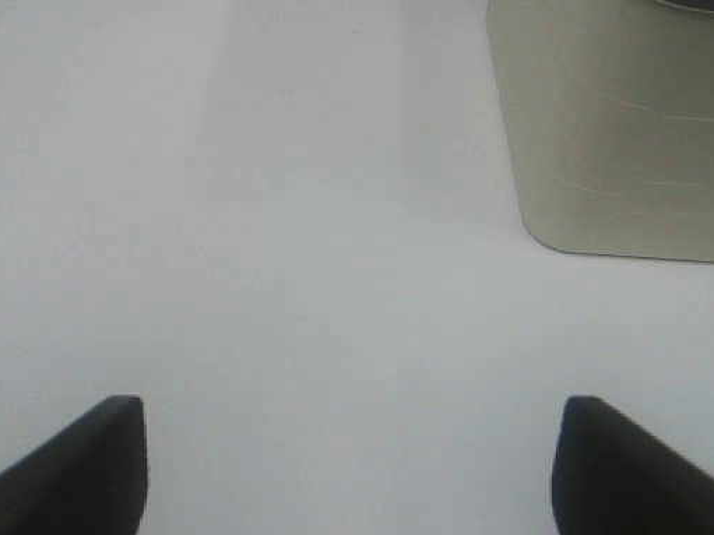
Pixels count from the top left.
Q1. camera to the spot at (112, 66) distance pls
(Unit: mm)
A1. ~532 mm

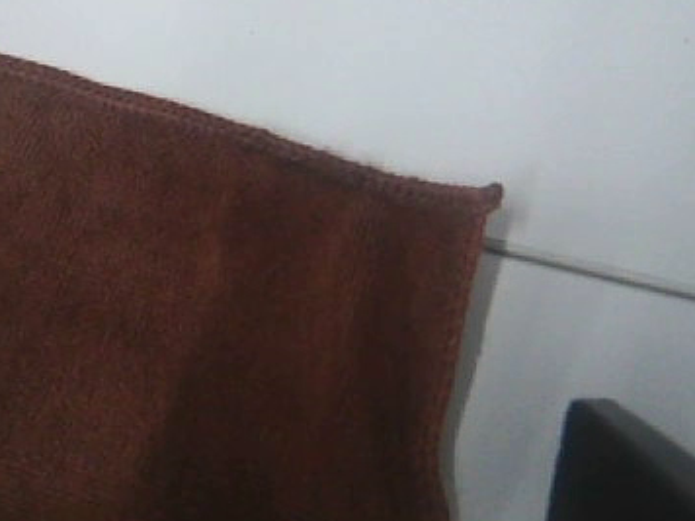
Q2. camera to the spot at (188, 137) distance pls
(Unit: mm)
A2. ~195 mm

